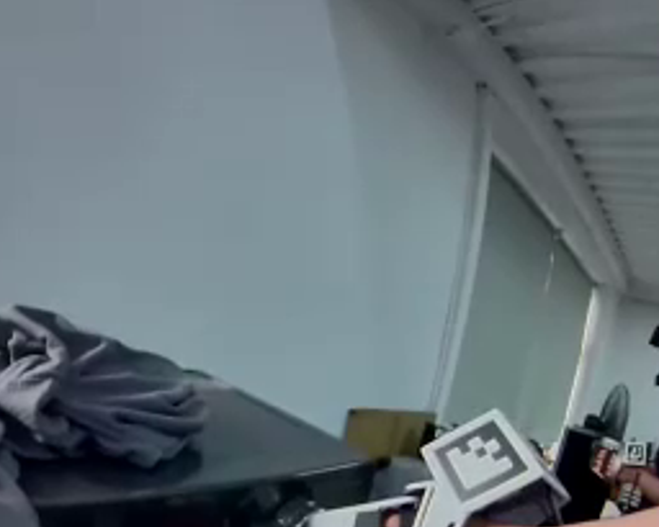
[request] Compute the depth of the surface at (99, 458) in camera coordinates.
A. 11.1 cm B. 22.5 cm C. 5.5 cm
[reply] B. 22.5 cm
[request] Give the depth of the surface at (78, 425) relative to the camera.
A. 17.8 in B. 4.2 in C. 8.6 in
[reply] C. 8.6 in
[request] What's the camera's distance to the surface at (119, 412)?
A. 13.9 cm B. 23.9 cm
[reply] B. 23.9 cm
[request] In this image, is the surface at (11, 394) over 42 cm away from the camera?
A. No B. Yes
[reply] A. No
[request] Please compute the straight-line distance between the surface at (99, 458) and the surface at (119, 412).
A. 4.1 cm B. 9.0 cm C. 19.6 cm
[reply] A. 4.1 cm
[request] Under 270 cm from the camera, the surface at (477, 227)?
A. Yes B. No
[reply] A. Yes
